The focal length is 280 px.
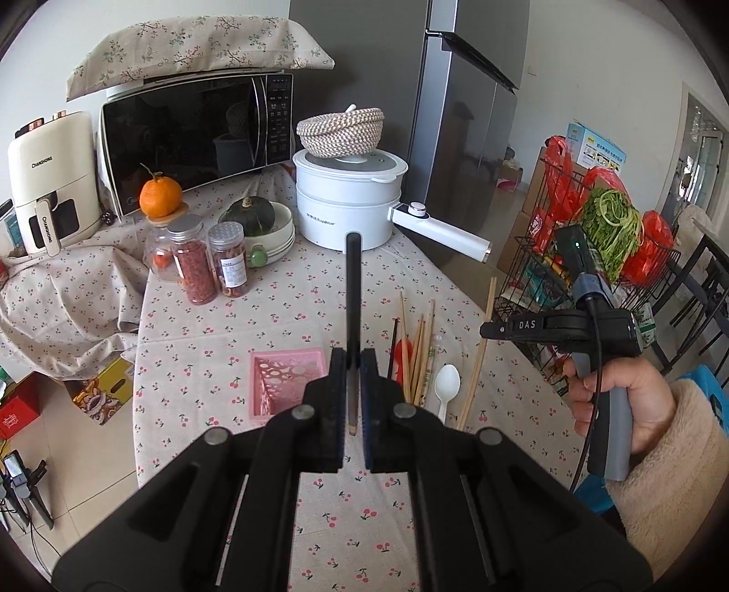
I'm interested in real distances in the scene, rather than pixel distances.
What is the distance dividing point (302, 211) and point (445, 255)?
2.258 ft

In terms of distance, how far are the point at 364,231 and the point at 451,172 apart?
37.1 cm

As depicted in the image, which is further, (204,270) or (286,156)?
(286,156)

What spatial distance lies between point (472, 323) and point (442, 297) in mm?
78

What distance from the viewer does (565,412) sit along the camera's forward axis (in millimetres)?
305

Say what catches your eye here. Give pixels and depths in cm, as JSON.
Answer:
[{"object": "white plastic spoon", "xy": [447, 387], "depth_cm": 35.0}, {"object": "dark green squash", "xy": [251, 214], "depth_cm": 47.5}, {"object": "woven basket", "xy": [340, 130], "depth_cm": 45.0}]

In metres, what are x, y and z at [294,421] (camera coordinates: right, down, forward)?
(-0.017, 0.040, 0.076)

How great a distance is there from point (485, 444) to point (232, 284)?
0.438m

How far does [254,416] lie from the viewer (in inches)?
8.40

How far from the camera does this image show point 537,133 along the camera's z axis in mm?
1934

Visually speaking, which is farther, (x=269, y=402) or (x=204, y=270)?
(x=204, y=270)

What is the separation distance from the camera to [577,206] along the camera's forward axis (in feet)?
1.167

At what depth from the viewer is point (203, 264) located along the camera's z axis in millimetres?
390

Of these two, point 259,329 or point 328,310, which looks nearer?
point 259,329

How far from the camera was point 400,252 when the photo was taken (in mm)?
596

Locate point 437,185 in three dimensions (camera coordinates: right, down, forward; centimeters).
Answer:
(22.3, -26.4, 67.7)

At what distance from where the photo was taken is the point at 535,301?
19.12 inches

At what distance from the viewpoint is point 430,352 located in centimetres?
39.8
